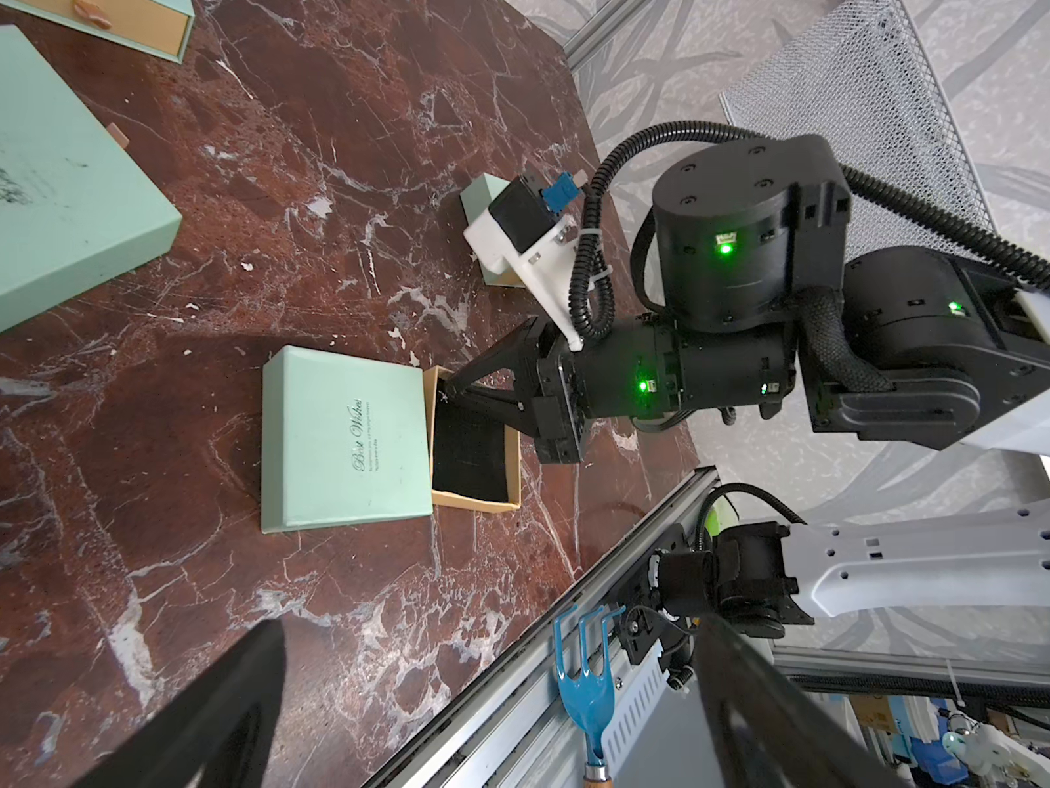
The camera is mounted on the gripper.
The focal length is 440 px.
true width of the box at x=344, y=458 - 9.6 centimeters
